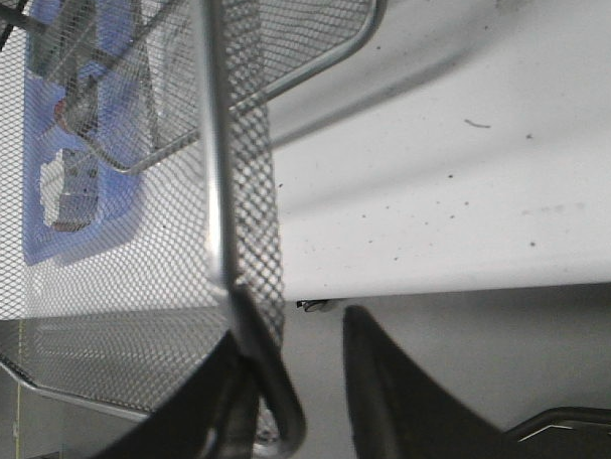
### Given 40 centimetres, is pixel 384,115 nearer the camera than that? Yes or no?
Yes.

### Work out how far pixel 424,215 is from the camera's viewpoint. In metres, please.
Roughly 0.210 metres.

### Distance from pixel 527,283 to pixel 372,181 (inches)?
Roughly 3.1 inches.

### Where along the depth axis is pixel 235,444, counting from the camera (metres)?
Roughly 0.082 metres.

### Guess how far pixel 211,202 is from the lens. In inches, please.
Roughly 3.7 inches.

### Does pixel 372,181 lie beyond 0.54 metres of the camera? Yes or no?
No.

